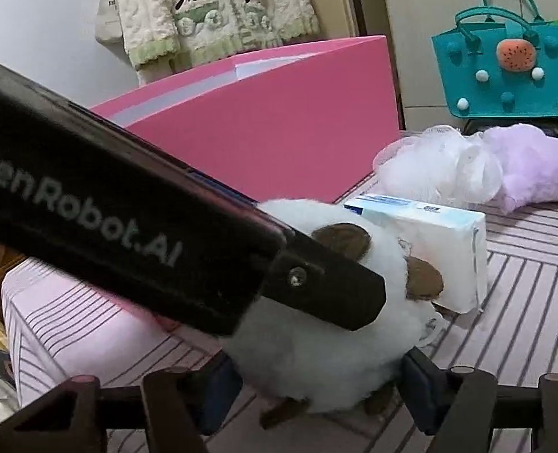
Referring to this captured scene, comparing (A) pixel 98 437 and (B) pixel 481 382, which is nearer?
(A) pixel 98 437

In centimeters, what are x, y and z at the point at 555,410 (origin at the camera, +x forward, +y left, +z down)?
(6.4, -5.3, 3.5)

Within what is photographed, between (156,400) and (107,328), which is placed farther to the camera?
(107,328)

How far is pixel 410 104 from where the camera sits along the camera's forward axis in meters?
1.101

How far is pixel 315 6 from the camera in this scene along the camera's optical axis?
1.212 metres

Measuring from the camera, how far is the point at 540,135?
26.1cm

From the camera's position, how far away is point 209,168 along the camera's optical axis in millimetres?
231

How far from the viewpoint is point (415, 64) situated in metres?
1.032

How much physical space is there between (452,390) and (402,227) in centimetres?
9.3

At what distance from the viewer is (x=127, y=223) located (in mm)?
59

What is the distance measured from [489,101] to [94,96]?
1323mm

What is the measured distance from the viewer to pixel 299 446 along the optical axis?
0.455 ft

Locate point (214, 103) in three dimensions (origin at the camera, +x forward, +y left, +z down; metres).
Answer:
(0.225, 0.036, -0.068)

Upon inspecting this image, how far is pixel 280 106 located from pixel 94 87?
1.434 meters

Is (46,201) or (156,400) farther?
(156,400)

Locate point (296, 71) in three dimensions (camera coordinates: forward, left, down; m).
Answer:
(0.269, -0.010, -0.102)

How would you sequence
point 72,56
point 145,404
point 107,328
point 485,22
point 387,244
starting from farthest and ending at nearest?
point 72,56
point 485,22
point 107,328
point 387,244
point 145,404

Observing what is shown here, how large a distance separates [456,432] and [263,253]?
0.047m

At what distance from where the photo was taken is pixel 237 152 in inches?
9.59

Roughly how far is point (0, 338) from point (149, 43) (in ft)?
2.616

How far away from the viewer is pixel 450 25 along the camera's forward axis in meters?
0.926

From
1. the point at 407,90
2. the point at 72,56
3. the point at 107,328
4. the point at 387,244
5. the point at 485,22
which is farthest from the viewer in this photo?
the point at 72,56

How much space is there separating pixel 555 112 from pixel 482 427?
89.1 cm
